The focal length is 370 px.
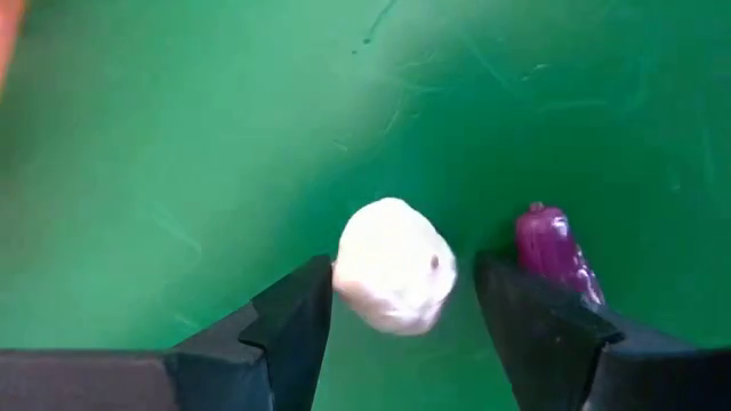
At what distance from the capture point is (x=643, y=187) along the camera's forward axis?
9.3 centimetres

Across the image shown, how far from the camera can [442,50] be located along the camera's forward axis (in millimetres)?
91

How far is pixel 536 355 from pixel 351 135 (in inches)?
2.70

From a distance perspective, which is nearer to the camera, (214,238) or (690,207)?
(690,207)

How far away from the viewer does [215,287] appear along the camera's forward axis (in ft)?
0.410

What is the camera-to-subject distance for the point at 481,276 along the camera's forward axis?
0.100 m

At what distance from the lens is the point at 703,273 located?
0.098 meters

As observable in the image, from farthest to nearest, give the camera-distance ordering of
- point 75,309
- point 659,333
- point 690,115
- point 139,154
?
point 75,309 > point 139,154 > point 690,115 > point 659,333

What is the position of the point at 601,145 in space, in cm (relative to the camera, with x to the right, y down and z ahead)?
(5.8, -1.6, 9.2)

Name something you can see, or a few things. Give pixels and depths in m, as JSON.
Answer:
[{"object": "white garlic bulb", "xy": [394, 265], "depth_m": 0.097}]

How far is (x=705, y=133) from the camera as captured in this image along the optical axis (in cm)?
8.8

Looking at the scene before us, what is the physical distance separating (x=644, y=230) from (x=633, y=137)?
2.5 cm

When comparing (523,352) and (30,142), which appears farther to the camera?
(30,142)

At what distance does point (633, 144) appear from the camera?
0.298 feet

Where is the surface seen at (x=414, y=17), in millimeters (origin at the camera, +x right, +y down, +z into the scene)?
(11, -47, 90)

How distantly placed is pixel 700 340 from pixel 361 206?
0.103m

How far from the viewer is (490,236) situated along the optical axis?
0.341 feet

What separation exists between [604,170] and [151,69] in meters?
0.126
